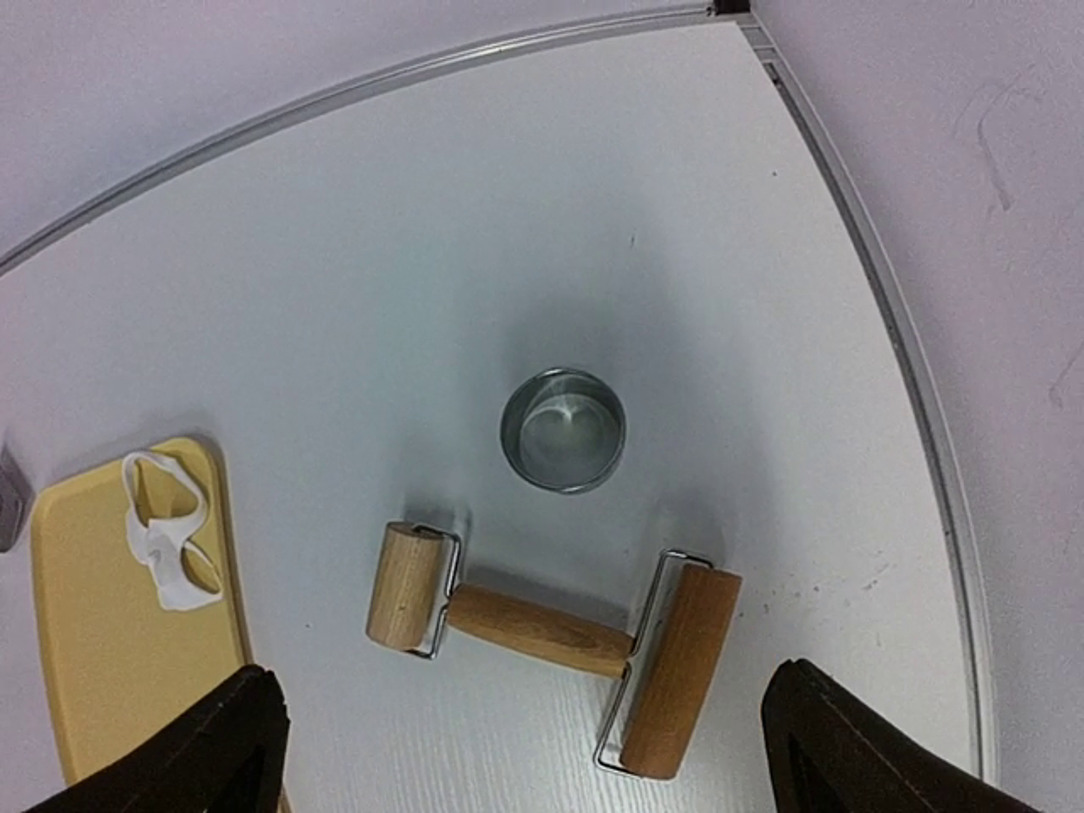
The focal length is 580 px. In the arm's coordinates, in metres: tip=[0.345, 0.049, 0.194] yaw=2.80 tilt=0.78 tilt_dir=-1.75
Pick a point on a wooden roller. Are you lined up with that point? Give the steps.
Wooden roller: at (551, 630)
Spot straight below the gripper: (594, 627)
Offset right in the image ≈ -0.020 m
Offset up in the image ≈ -0.002 m
Image right, in the arm's axes = (cos(yaw), sin(yaw)) = (cos(2.80), sin(2.80)) = (-0.942, 0.335)
Image up, in the arm's axes = (-sin(yaw), cos(yaw)) = (-0.335, -0.942)
Move = offset right · image right + offset up · image up = -0.020 · (-0.942, 0.335) + (-0.002) · (-0.335, -0.942) = (0.020, -0.005) m
New position = tip + move = (0.345, 0.049) + (0.020, -0.005) = (0.365, 0.044) m
Length of the move = √(0.020² + (-0.005)²) = 0.021 m
Lined up (within 0.02 m)? 0.021 ≥ 0.02, so no
